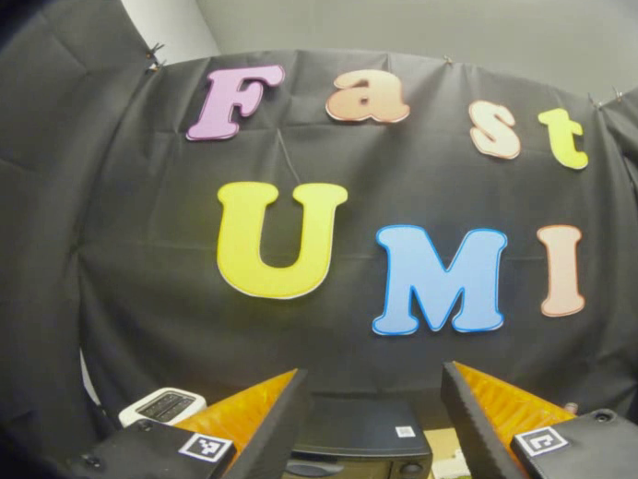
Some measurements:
Measured from the camera, pixel (x=590, y=329) is 23.3 inches away.
Between pixel (x=447, y=22) and pixel (x=192, y=293), the one closer to the camera is pixel (x=192, y=293).
The range from the camera to pixel (x=549, y=179) is 27.3 inches.
The distance from the camera to pixel (x=311, y=73) is 32.3 inches.
The distance from the camera to pixel (x=360, y=164) is 29.9 inches.
